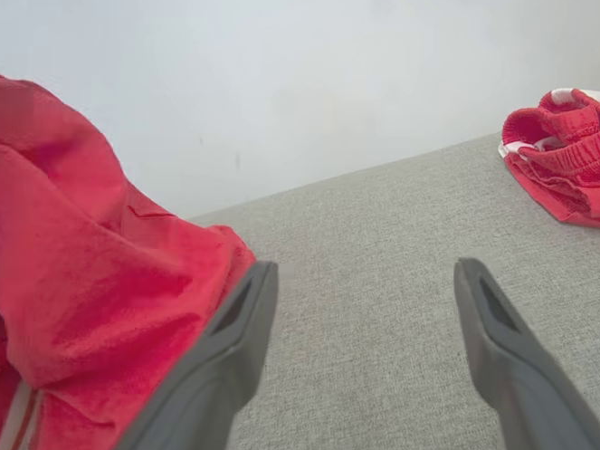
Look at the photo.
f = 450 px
Order the point at (56,362) and the point at (440,230) by distance to the camera: which is closest?
Of the point at (56,362) and the point at (440,230), the shallower in depth is the point at (56,362).
What's the z-distance of the garment at (46,255) from the camera?
The distance between the lens and the garment at (46,255) is 21.3 cm.
The point at (536,311) is how far from the garment at (46,255)?
The garment at (46,255) and the point at (536,311) sit about 22.5 cm from each other.
Checking: how far is the point at (346,98) from my camera right now?
The depth of the point at (346,98) is 55.0 cm.
